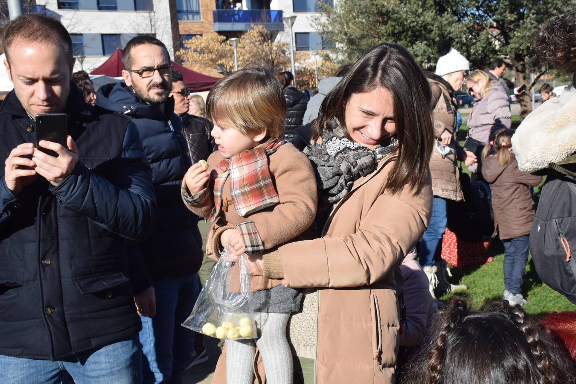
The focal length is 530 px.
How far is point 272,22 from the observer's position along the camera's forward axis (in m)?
39.4

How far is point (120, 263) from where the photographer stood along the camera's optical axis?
218 centimetres

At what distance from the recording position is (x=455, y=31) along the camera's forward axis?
16.1 meters

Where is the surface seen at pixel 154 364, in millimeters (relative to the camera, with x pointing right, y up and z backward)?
(-768, -988, -3031)

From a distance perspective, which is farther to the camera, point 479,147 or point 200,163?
point 479,147

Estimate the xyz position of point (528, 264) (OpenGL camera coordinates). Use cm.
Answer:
(291, -87, -638)

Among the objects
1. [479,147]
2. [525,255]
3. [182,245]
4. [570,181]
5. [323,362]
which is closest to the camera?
[323,362]

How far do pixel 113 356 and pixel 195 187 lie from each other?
2.55 ft

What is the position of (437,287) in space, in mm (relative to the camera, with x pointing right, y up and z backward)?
(1647, -1048, -5801)

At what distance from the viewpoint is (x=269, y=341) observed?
2.01m

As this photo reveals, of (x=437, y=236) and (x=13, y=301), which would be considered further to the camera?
(x=437, y=236)

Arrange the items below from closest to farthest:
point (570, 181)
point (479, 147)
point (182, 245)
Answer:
point (570, 181)
point (182, 245)
point (479, 147)

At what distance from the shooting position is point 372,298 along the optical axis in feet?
6.19

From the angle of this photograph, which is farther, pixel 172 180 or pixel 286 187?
pixel 172 180

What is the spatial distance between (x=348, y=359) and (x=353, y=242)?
1.37ft

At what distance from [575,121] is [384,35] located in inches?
628

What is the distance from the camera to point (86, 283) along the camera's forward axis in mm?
2031

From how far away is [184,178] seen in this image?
6.79 feet

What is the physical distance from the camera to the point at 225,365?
86.4 inches

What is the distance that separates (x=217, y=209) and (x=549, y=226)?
5.22 ft

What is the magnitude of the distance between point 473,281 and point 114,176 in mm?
4926

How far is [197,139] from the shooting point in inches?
192

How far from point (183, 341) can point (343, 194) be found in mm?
2003
